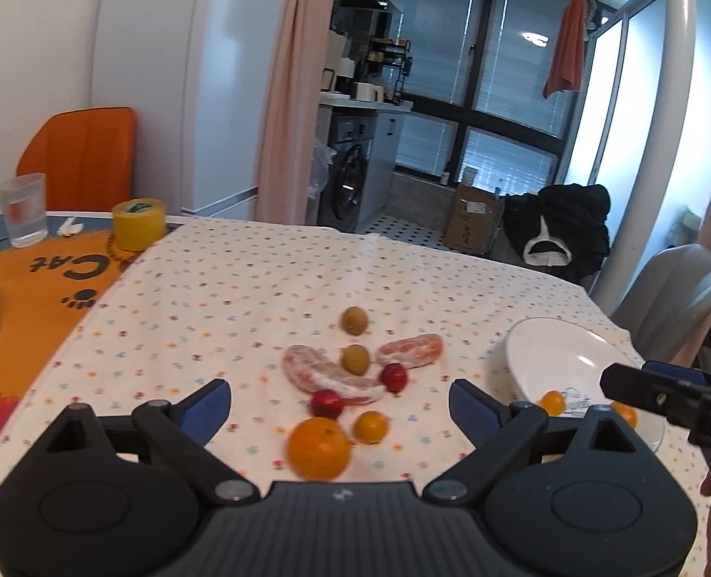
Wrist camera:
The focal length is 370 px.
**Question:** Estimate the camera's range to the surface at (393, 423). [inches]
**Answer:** 10.6 in

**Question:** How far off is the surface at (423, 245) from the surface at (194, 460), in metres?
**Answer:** 2.541 m

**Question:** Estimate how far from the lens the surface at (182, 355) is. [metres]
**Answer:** 0.274 m

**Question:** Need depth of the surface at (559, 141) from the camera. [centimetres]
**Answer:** 225.9 cm

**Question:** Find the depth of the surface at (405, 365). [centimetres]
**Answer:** 32.1 cm

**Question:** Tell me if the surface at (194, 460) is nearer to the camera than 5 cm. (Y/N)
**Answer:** N

